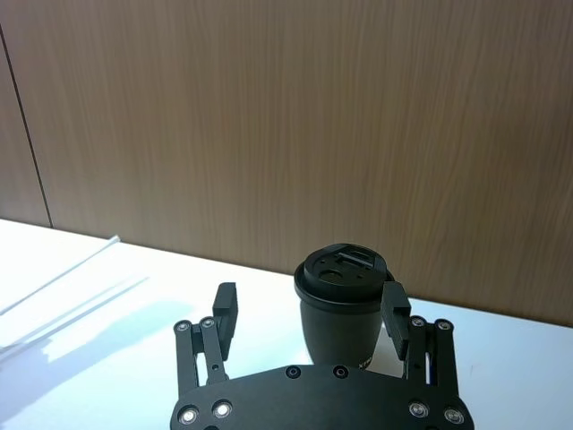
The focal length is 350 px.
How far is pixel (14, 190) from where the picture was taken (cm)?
about 62.5 cm
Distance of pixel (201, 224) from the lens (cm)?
about 51.5 cm
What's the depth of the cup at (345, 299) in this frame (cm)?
about 27.8 cm
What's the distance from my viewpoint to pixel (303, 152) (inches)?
about 16.7 in
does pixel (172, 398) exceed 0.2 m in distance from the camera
yep
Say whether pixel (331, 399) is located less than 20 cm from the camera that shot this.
yep
